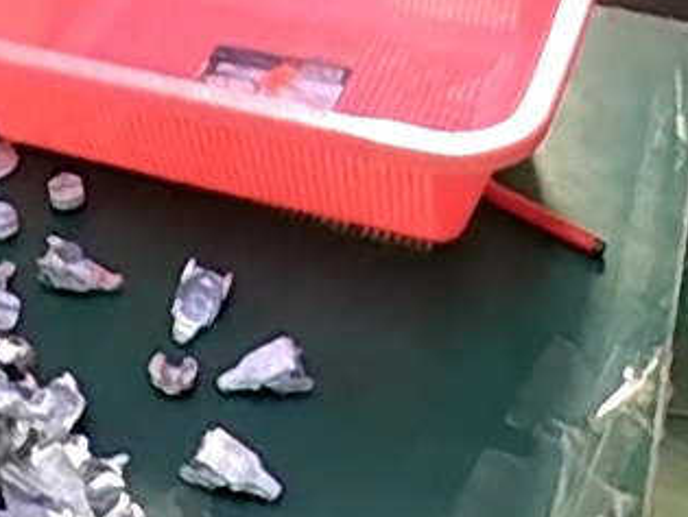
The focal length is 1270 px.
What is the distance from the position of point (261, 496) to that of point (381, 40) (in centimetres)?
25.9

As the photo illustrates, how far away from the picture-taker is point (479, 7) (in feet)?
1.97

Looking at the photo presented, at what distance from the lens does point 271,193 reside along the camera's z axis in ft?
1.65

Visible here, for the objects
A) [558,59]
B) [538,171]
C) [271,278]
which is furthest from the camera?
[538,171]

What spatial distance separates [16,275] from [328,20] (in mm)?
205

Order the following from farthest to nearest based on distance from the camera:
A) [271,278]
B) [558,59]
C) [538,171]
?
1. [538,171]
2. [271,278]
3. [558,59]

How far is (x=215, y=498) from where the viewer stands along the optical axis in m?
0.42

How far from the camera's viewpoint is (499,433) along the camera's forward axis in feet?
1.48

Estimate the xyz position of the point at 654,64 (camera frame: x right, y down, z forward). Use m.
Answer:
(0.149, -0.094, 0.624)

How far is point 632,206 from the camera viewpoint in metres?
0.55

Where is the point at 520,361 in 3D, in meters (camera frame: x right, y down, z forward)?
(0.065, 0.038, 0.475)

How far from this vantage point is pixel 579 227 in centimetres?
52.6

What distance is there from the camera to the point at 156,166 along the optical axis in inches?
20.18

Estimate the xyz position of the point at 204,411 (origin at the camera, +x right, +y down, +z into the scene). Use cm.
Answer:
(-4.9, 5.4, 44.5)

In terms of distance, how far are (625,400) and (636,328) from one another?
0.04m

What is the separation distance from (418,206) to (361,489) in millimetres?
112

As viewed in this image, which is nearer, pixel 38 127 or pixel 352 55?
pixel 38 127

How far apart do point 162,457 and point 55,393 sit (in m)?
0.04

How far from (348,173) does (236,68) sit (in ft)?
0.41

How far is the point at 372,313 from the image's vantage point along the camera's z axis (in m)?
0.49

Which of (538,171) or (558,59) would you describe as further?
(538,171)

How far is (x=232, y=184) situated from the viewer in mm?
508

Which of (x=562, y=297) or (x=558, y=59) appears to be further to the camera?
(x=562, y=297)
